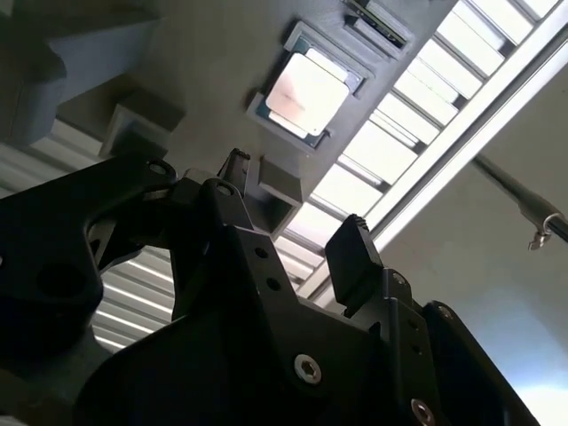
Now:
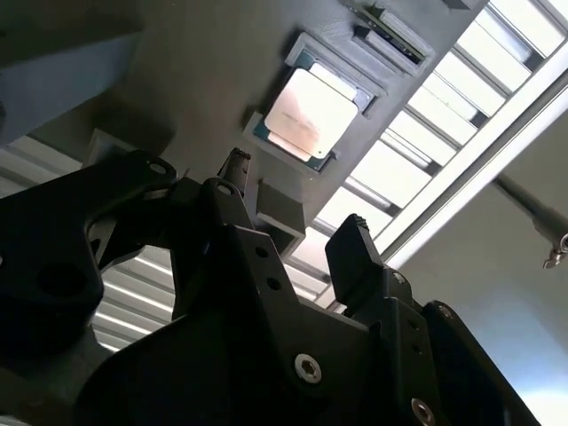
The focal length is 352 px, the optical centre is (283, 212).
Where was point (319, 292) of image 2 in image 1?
[316, 266]
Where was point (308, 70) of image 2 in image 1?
[304, 54]
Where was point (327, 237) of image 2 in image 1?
[322, 213]
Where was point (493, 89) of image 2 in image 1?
[471, 73]
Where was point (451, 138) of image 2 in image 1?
[434, 118]
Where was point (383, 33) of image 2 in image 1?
[370, 20]
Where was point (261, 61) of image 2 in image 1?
[262, 47]
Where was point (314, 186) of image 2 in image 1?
[310, 163]
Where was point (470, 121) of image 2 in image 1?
[452, 103]
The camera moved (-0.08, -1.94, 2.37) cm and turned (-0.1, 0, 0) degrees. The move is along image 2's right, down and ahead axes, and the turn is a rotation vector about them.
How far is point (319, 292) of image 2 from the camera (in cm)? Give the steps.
Match in image 1: (316, 266)
Lens distortion: small
With the camera's turn undone = (316, 266) rotated by (0.1, 0, 0) degrees = (316, 265)
Shift in y = 265 - 292 = -27 px
Pixels from centre = 265 - 212 = 53 px
Depth = (focal length · move down - pixels from centre · move ahead) / shift = (352 · (-1.94) - 53 · 2.37) / (-27) = (-682.88 - 125.61) / (-27) = -808.49 / (-27) = 29.9 cm
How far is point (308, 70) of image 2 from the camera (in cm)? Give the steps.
Match in image 1: (304, 54)
Lens distortion: small
With the camera's turn undone = (304, 54) rotated by (0.1, 0, 0) degrees = (304, 53)
Shift in y = 53 - 70 = -17 px
Pixels from centre = 53 - 212 = -159 px
Depth = (focal length · move down - pixels from centre · move ahead) / shift = (352 · (-1.94) - (-159) · 2.37) / (-17) = (-682.88 - (-376.83)) / (-17) = -306.05 / (-17) = 18.0 cm
